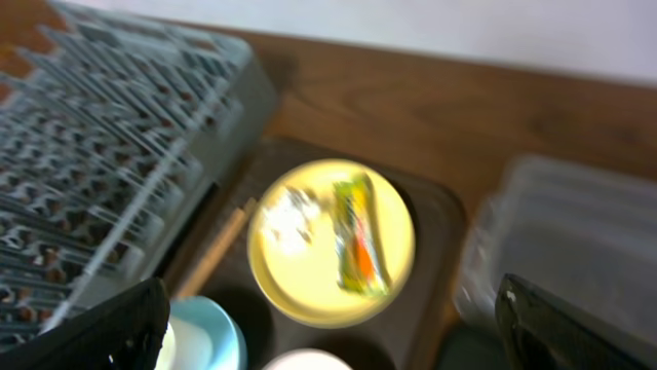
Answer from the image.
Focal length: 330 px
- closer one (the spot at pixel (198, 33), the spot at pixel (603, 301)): The spot at pixel (603, 301).
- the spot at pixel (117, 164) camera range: 50 centimeters.
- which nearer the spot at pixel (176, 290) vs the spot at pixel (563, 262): The spot at pixel (563, 262).
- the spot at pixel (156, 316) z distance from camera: 9 centimeters.
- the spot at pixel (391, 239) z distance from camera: 37 centimeters.
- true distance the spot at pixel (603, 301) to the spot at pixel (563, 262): 4 centimeters.
